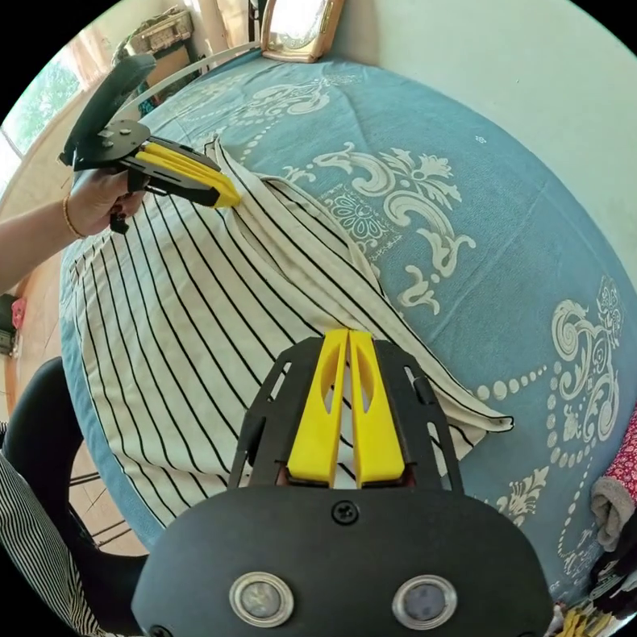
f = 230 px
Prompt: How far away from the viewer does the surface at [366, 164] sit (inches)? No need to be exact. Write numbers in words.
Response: eleven inches

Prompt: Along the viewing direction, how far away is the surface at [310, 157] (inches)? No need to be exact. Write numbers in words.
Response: twelve inches

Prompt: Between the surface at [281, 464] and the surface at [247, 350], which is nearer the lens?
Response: the surface at [281, 464]

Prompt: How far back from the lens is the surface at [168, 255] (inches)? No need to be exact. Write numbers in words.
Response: ten inches

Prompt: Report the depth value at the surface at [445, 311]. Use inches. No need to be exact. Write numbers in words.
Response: eight inches

